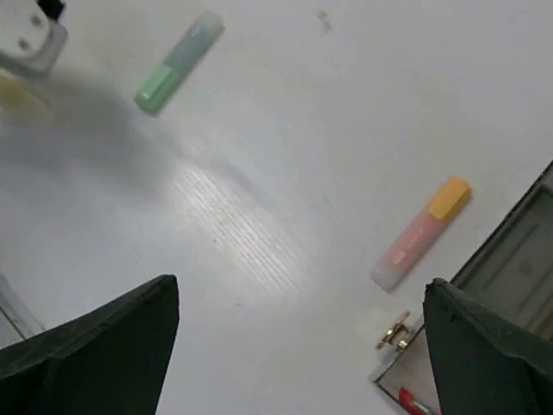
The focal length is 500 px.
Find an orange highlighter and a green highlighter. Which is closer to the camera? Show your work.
Orange highlighter: pixel (422, 232), depth ≈ 42.1 cm
Green highlighter: pixel (178, 59), depth ≈ 48.0 cm
Depths: 42.1 < 48.0
Answer: orange highlighter
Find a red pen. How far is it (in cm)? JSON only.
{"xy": [421, 408], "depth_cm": 38.9}
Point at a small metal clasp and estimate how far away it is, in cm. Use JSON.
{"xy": [395, 332], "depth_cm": 37.7}
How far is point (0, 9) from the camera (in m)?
0.323
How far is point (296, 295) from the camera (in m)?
0.423
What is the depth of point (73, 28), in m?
0.500
